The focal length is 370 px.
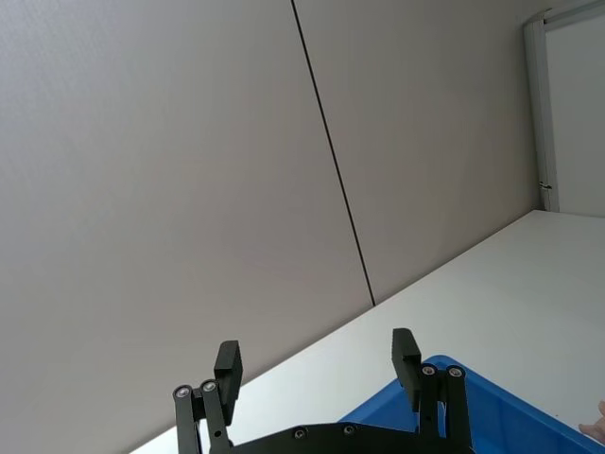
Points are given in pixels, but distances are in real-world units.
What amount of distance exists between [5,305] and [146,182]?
0.19m

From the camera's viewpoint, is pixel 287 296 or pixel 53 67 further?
pixel 287 296

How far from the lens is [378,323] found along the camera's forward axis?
55.8 centimetres

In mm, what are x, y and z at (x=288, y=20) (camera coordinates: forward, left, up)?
(480, 20, 260)

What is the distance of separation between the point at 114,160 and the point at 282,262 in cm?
24.7

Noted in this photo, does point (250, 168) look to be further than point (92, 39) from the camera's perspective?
Yes

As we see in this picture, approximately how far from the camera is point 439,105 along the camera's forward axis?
1.986ft

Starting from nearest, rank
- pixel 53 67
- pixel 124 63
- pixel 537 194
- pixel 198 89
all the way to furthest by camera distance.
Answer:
pixel 53 67
pixel 124 63
pixel 198 89
pixel 537 194

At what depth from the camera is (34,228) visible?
0.39 m

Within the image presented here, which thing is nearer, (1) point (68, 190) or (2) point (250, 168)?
(1) point (68, 190)

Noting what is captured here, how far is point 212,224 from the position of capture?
472mm

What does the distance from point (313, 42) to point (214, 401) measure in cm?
47.3

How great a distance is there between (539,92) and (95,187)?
0.72 meters

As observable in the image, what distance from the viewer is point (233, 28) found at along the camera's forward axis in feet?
1.48

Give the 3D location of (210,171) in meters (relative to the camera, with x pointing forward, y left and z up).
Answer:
(0.462, 0.116, 0.061)

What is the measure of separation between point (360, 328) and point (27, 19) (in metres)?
0.54

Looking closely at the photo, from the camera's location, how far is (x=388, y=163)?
0.58m

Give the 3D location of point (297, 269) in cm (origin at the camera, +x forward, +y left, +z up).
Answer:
(53.7, 1.0, -6.9)

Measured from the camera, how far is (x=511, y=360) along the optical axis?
0.42 metres

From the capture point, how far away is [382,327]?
54.4 centimetres

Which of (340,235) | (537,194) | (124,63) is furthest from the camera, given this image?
(537,194)

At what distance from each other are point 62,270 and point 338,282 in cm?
36.2

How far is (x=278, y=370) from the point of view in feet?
1.70
